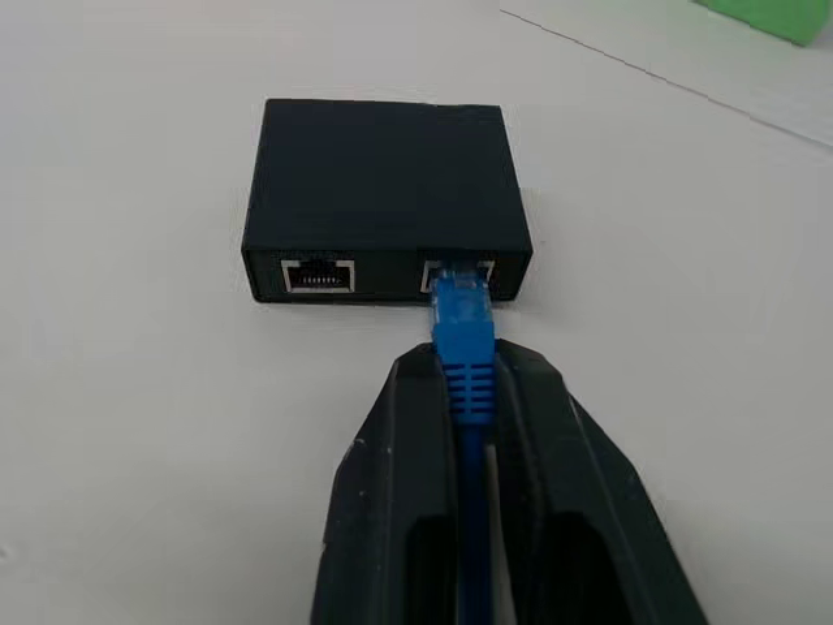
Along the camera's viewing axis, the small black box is 11 cm out.
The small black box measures 6 cm across.
